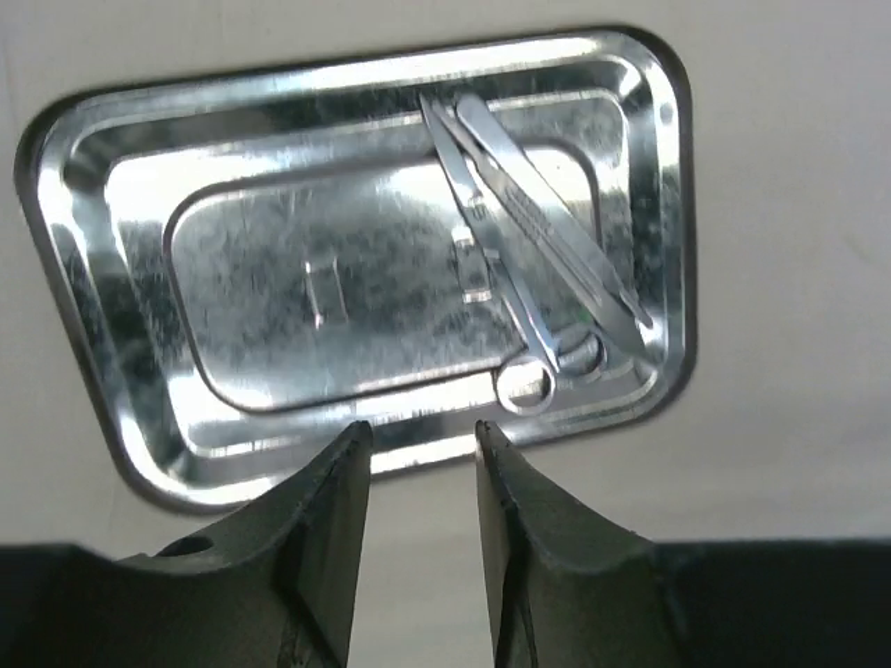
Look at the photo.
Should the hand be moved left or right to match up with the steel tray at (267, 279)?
left
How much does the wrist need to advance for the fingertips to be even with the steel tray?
79 mm
